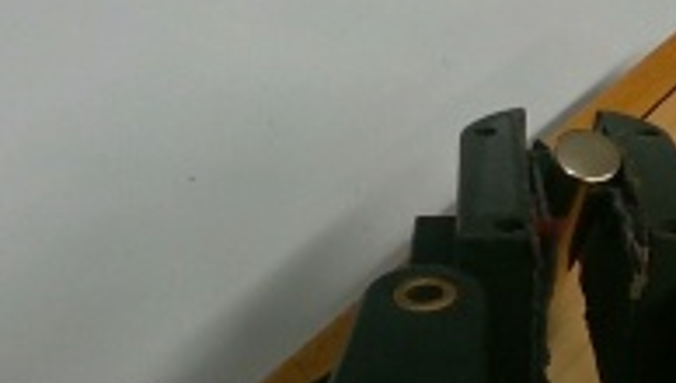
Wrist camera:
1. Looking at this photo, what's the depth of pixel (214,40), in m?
Maybe 0.163 meters.
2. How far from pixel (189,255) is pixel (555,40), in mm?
96 millimeters or so.
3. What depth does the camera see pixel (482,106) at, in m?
I'd say 0.160 meters.
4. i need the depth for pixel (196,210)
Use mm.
Somewhere near 141 millimeters.
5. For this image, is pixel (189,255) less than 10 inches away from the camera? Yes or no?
Yes
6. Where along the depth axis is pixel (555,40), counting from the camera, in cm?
About 17.3 centimeters from the camera.
